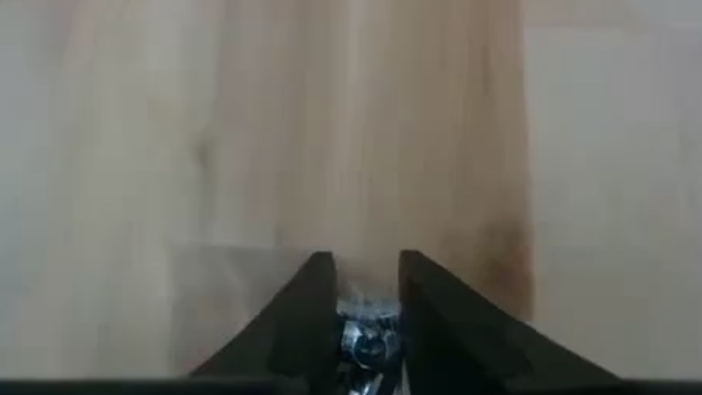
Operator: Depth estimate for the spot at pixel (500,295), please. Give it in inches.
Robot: Approximately 4.7 in.
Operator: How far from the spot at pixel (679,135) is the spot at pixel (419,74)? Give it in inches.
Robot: Approximately 2.5 in.
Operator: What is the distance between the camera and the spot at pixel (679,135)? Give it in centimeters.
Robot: Approximately 12.5 cm.
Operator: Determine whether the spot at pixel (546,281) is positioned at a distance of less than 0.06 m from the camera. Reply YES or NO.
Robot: NO.
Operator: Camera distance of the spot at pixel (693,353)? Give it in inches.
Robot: Approximately 4.6 in.
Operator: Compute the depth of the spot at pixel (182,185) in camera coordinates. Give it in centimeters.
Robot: Approximately 12.6 cm.
